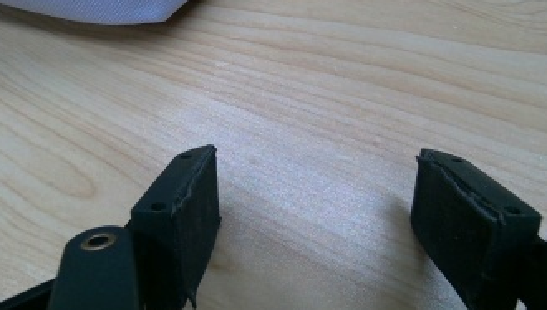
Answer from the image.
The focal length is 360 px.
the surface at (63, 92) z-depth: 5.3 inches
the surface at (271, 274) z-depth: 4.0 inches
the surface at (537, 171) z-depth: 4.5 inches
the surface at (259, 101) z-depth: 5.2 inches
